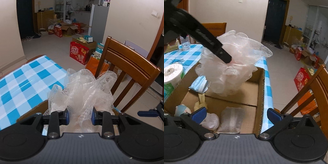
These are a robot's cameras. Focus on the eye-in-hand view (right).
Can you tell how far the small plush toy at column 183, row 109 is from the camera?
A) 93 mm B) 199 mm
B
distance from camera to the point at column 203, row 15?
A) 1598 mm B) 297 mm C) 912 mm D) 520 mm
A
How far does the pinkish pouch at column 211, row 122 lie from the point of view of this shot?
A) 206 mm B) 113 mm
A
Please tell me the depth of the yellowish soft toy at column 201, row 101 as seen from the camera.
A) 417 mm B) 263 mm
B
Quick one: depth of the point at column 298, row 50?
A) 2645 mm B) 7053 mm C) 11517 mm D) 4319 mm
A
Estimate the distance from the camera to the sponge at column 235, row 60.
A) 167 mm B) 106 mm C) 263 mm
A
